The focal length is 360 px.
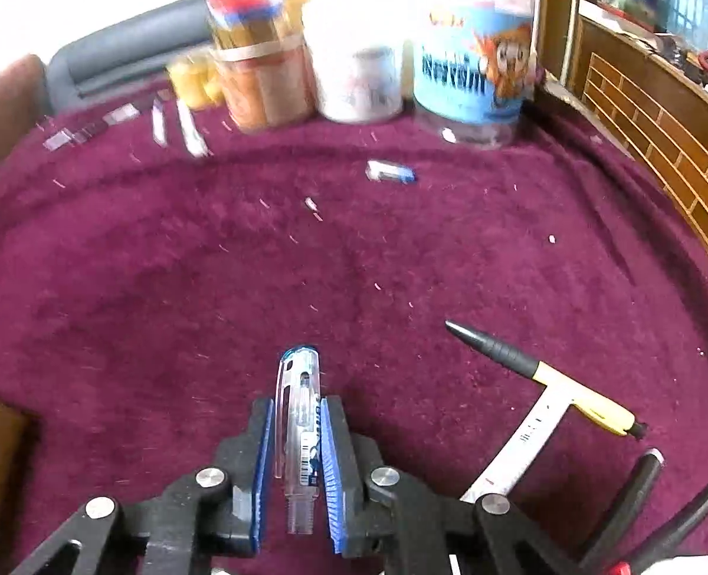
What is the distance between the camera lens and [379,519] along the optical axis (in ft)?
0.225

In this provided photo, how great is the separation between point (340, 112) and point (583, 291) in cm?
23.9

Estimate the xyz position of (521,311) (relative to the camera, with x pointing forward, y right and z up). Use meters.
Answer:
(0.186, 0.094, -0.012)

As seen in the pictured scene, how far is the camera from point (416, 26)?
23.1 centimetres

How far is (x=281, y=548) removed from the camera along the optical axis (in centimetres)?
11.7

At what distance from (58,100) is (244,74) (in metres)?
1.392

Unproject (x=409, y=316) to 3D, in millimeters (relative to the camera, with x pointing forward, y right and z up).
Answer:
(185, 29, -14)

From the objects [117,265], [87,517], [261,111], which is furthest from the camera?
[261,111]

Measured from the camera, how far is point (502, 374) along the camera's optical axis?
16.5 centimetres

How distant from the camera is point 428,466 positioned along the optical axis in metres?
0.140

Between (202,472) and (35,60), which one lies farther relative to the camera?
(35,60)

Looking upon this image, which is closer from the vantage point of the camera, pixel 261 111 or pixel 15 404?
pixel 15 404

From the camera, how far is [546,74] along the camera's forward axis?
1.338 feet

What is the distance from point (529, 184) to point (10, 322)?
0.411 meters

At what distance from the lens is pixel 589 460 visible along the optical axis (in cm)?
13.5

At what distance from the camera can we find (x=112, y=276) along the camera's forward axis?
0.205m

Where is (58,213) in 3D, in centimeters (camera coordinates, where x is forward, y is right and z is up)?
(25.5, -27.3, 7.7)

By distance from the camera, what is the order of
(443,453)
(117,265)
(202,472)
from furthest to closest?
(117,265)
(443,453)
(202,472)

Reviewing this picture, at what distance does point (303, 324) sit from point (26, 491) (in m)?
0.189

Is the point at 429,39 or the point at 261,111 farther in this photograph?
the point at 261,111

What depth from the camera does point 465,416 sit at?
153 millimetres

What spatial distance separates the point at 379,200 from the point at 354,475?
0.191m

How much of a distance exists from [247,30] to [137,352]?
0.253 m
